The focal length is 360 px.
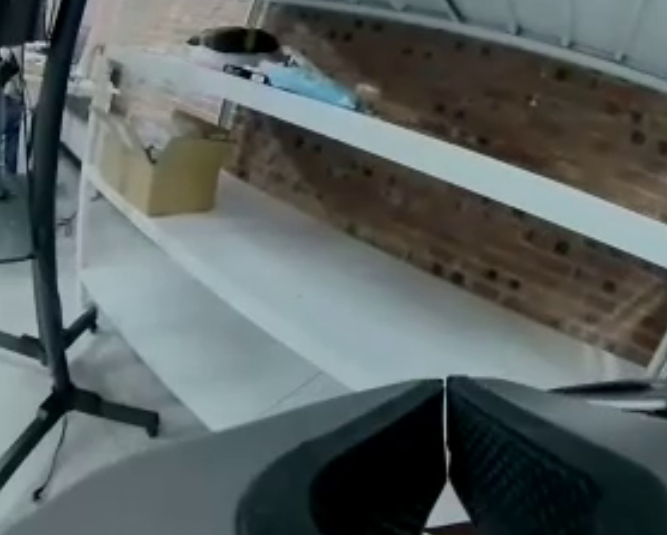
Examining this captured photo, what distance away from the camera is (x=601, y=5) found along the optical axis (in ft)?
1.65

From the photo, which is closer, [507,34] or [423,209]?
[507,34]

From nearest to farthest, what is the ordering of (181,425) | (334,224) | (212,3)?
(181,425) → (334,224) → (212,3)

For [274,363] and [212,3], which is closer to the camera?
[274,363]

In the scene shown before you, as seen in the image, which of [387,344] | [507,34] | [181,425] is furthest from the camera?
[181,425]

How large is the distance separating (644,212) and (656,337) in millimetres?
411

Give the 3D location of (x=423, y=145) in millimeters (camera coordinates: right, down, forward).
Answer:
(131, -186, 518)

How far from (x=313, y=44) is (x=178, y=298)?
115.5 cm

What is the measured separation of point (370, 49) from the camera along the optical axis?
48.06 inches

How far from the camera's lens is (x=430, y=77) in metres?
1.11

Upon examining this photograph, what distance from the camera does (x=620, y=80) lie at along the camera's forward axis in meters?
0.76

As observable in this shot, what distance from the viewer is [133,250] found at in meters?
2.12

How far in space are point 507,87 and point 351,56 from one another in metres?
0.63

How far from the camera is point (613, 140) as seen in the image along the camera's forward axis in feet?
2.67

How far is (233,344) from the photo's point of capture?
1.32 meters

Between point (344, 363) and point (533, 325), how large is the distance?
25.31 inches

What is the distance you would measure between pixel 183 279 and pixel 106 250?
0.77 m

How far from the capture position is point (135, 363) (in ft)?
4.45

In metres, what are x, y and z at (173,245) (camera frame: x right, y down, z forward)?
(-0.411, -0.048, 0.951)

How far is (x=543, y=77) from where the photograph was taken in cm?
89.5

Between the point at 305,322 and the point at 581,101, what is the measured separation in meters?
1.00

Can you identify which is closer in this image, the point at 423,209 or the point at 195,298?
the point at 423,209

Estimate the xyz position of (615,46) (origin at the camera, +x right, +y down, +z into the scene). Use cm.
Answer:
(71.0, -57.6, 64.3)
